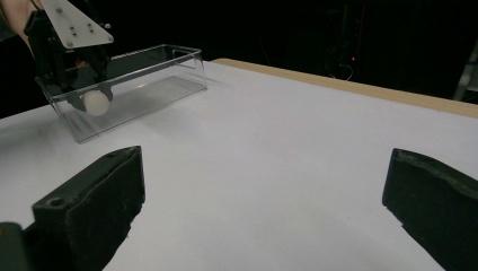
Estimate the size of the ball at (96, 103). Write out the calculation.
True size ≈ 3.7 cm
Edges: (94, 91), (99, 114)
Size in the image = √((99 − 94)² + (114 − 91)²) = 24 px
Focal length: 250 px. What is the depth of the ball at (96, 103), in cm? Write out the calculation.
Depth = focal length × true size ÷ size in the image = 250 × 3.7 ÷ 24 = 38.5 cm
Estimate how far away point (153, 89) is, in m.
0.465
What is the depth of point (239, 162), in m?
0.290
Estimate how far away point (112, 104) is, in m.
0.411
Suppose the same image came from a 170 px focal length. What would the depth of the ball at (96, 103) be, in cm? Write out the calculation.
Depth = focal length × true size ÷ size in the image = 170 × 3.7 ÷ 24 = 26.2 cm
